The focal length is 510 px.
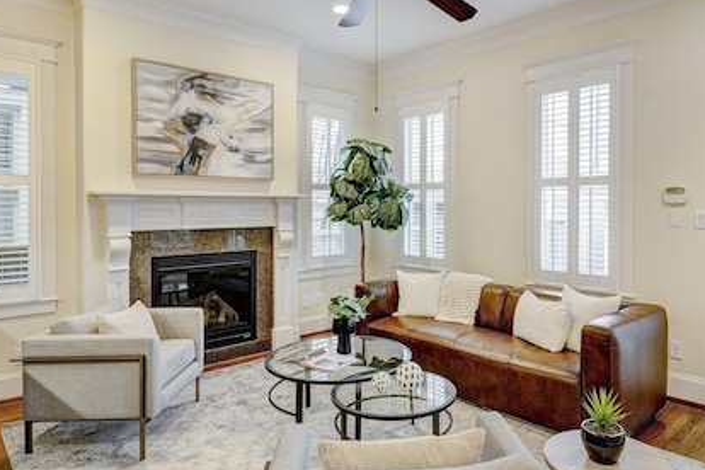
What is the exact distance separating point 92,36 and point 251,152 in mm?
1441

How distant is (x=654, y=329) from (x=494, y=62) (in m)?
2.71

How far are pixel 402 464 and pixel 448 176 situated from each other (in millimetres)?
3930

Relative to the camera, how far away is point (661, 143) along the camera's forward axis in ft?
11.2

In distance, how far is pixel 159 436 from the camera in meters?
3.25

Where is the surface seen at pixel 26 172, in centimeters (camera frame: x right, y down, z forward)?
(-232, -46, 398)

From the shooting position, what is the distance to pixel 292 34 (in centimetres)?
483

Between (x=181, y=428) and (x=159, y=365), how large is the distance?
504mm

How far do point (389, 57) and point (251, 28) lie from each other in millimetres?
1593

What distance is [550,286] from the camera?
13.6 ft

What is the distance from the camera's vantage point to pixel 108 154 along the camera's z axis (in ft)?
13.3

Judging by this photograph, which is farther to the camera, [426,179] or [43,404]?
[426,179]

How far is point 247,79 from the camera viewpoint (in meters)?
4.67

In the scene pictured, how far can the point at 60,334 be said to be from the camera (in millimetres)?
3158

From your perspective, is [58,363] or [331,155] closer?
[58,363]

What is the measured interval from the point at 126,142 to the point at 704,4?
14.1 ft

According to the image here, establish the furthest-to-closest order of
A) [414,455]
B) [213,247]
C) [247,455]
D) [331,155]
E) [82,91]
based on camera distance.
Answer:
1. [331,155]
2. [213,247]
3. [82,91]
4. [247,455]
5. [414,455]

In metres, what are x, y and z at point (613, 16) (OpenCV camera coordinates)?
(2.01, -1.68, 3.64)

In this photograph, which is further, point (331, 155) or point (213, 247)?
point (331, 155)

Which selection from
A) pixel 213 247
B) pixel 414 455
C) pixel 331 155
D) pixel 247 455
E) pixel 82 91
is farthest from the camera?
pixel 331 155

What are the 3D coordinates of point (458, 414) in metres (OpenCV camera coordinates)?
(0.73, 1.20, 3.41)

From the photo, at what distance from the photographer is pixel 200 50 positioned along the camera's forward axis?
4.42 meters

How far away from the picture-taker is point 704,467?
2553mm
